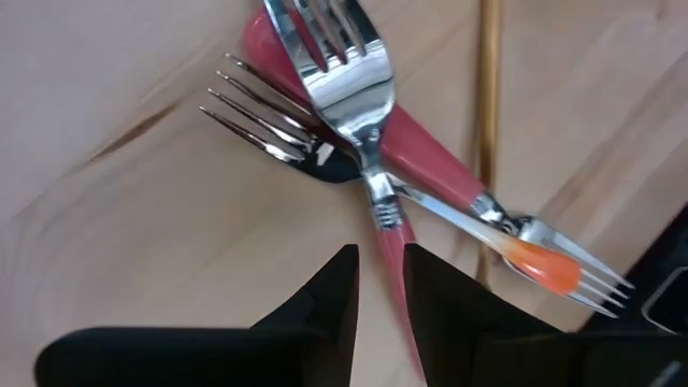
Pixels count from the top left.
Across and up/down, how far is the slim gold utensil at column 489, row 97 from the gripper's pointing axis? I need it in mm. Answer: right 47 mm, up 45 mm
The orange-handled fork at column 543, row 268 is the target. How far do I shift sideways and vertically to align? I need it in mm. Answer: right 78 mm, down 28 mm
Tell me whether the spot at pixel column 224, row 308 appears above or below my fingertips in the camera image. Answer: below
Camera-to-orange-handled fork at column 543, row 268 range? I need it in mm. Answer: 155 mm
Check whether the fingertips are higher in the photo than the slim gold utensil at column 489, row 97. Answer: no
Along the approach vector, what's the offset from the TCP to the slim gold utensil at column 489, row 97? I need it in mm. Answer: 50 mm
